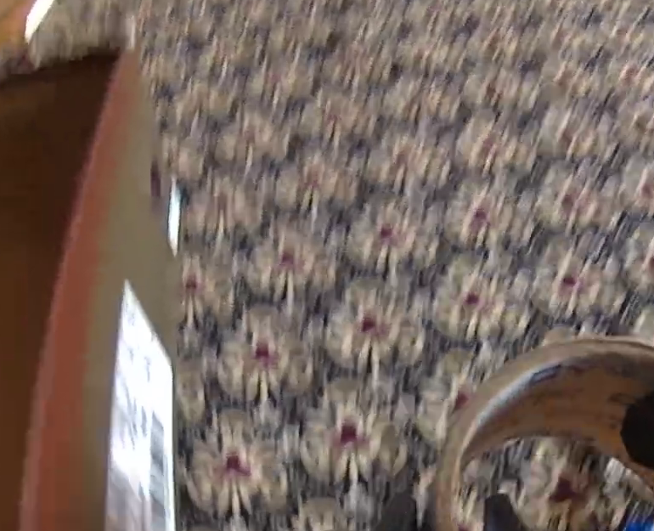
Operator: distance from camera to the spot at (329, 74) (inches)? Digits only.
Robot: 15.0
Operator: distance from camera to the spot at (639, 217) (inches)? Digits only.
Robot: 11.7
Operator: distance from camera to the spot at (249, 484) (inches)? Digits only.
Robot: 9.5
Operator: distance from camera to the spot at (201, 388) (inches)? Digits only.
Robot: 10.6
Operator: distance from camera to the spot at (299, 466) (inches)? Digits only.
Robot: 9.6
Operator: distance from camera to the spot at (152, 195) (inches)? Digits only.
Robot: 10.3
